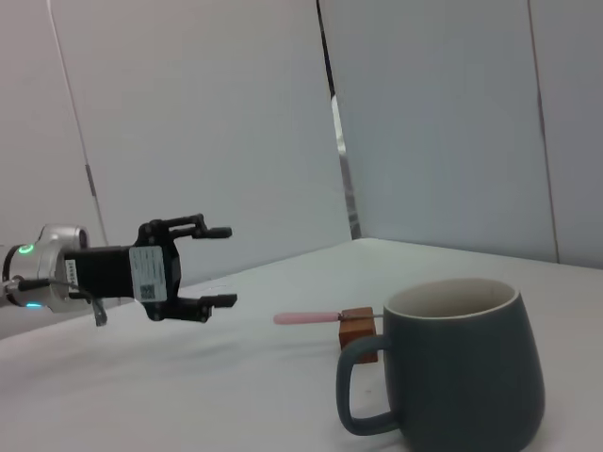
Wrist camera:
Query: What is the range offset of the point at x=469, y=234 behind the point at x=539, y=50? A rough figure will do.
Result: approx. 17 cm
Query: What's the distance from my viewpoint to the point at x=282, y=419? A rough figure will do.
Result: approx. 42 cm
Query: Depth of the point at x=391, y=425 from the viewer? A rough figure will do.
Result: approx. 34 cm
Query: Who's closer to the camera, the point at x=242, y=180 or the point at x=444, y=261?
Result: the point at x=444, y=261
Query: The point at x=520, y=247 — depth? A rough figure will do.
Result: approx. 73 cm
